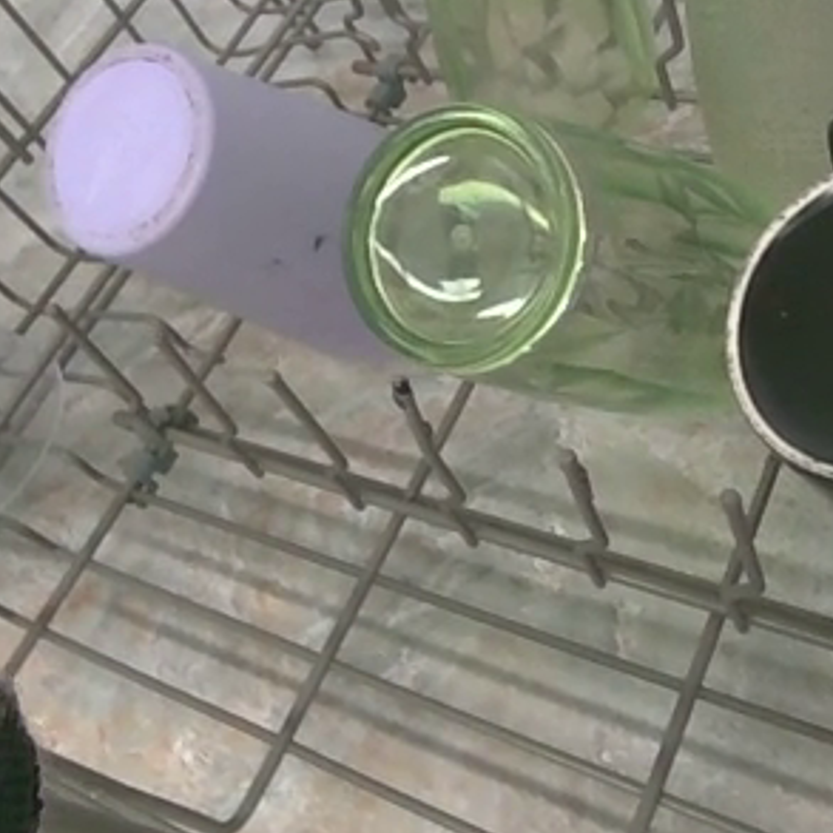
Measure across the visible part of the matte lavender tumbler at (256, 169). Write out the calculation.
Real span ≈ 6.4 cm
Edges: (202, 298), (289, 94)
Span in the image = √((289 − 202)² + (298 − 94)²) = 222 px
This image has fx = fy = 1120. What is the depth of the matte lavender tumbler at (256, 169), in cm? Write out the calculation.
Distance from the camera = focal length × real span ÷ span in the image = 1120 × 6.4 ÷ 222 = 32.3 cm
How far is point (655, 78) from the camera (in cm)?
41.9
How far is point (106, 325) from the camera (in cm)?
50.1
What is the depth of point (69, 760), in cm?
37.6
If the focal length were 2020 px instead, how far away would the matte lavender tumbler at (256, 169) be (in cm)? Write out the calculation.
Distance from the camera = focal length × real span ÷ span in the image = 2020 × 6.4 ÷ 222 = 58.2 cm
